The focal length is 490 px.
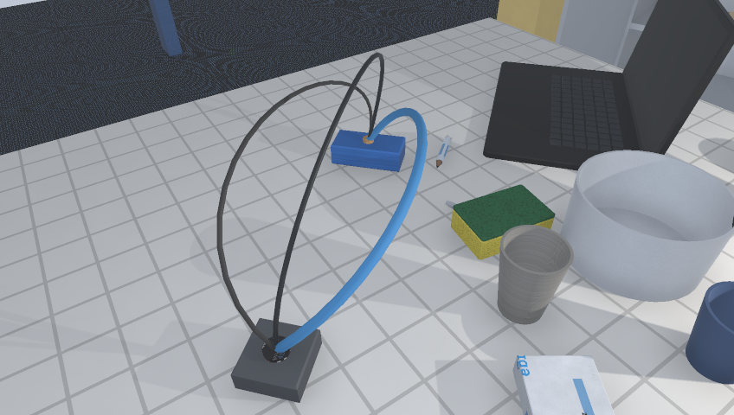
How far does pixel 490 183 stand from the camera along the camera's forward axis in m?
0.730

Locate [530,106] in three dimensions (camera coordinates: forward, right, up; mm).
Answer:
(882, 294, 181)

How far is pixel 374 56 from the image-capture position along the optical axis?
531 mm

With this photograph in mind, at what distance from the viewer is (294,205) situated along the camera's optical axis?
2.298ft

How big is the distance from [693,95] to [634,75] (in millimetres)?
291

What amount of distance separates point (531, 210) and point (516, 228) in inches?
4.60

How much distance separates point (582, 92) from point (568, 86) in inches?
1.31

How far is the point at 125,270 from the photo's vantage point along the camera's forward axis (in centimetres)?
61.0

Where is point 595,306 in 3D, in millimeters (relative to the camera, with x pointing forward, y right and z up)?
(553, 258, -112)

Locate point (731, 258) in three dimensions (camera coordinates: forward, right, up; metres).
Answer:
(0.604, 0.450, -0.063)

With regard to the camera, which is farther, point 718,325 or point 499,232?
point 499,232

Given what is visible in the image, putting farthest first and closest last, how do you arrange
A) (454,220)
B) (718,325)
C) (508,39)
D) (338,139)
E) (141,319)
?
1. (508,39)
2. (338,139)
3. (454,220)
4. (141,319)
5. (718,325)

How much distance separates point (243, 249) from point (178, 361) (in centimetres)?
16.8

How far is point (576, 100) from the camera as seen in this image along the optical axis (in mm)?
894

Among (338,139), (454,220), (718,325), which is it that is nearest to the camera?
(718,325)

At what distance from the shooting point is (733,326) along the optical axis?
495 millimetres

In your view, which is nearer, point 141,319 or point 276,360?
point 276,360

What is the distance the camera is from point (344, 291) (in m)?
0.437

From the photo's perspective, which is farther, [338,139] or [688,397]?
[338,139]

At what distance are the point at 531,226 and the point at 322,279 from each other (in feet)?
0.814

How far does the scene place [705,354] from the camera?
1.539ft

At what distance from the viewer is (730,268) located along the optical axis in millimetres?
593

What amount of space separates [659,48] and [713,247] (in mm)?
449
